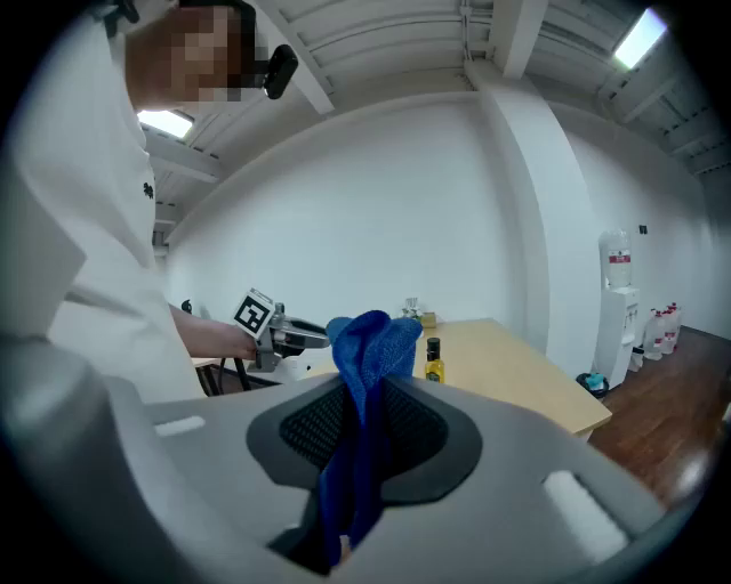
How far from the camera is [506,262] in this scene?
1.01 m

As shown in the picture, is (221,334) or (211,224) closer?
(221,334)

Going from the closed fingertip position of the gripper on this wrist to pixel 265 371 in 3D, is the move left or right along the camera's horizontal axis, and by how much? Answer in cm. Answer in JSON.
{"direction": "left", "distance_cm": 19.6}

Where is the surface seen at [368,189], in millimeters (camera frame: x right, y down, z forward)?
(8, -763, 1223)

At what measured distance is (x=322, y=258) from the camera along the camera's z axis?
1.38 metres

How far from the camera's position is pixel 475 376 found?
1.611 ft

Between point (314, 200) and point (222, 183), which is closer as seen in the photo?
point (314, 200)

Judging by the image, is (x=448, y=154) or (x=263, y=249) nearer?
(x=448, y=154)

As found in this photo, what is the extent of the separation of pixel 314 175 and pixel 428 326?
154.8 centimetres

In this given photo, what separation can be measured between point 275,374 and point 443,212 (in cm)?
227.7

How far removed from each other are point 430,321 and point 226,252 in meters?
2.30

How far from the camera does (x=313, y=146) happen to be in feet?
4.30

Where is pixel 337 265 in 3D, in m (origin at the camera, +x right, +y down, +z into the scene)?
(-0.235, -0.187, 1.345)

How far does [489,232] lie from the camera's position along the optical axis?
102.4 centimetres

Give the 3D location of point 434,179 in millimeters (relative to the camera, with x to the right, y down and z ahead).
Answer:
(489, -796, 1087)

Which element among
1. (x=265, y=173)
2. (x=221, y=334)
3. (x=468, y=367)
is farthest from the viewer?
(x=265, y=173)

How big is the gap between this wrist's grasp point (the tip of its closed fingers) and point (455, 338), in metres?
0.91

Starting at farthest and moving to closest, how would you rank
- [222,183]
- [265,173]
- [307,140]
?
1. [222,183]
2. [265,173]
3. [307,140]

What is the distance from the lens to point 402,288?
1.23m

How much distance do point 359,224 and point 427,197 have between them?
1.773ft

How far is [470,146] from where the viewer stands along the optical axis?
97.6 cm

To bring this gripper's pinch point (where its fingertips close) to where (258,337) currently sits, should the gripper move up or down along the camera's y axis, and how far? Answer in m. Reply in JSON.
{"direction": "down", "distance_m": 0.033}

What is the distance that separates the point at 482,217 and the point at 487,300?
23.13 inches

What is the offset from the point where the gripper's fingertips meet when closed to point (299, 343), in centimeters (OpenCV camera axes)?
(-12.1, 5.2, 20.1)

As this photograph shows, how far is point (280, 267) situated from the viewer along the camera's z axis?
4.929 feet

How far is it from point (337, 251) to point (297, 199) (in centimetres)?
65.5

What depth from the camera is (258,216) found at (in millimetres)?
1536
